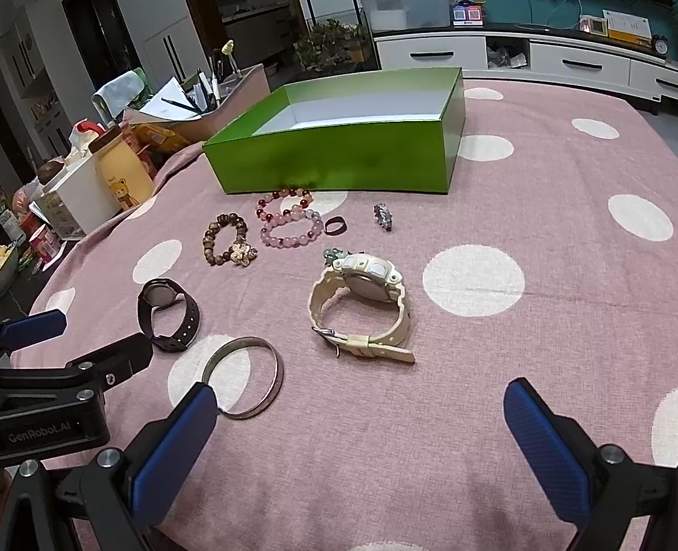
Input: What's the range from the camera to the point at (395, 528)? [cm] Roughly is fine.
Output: About 13 cm
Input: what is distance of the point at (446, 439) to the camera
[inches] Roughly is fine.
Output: About 6 in
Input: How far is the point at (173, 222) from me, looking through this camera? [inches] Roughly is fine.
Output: About 16 in
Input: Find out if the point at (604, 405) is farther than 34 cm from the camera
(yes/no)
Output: No
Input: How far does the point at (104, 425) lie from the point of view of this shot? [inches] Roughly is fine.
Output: About 4 in
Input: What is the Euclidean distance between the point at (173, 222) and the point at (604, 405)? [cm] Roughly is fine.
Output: About 47 cm
